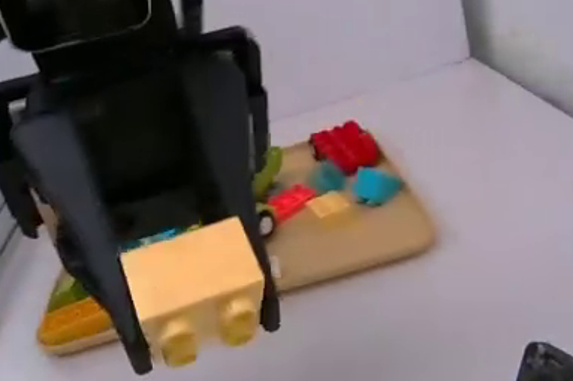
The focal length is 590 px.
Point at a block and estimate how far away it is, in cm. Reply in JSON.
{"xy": [195, 283], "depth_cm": 14.2}
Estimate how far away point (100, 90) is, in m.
0.191
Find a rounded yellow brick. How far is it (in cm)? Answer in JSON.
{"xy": [238, 314], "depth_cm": 14.2}
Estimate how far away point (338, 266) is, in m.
0.508
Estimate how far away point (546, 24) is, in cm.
65.1
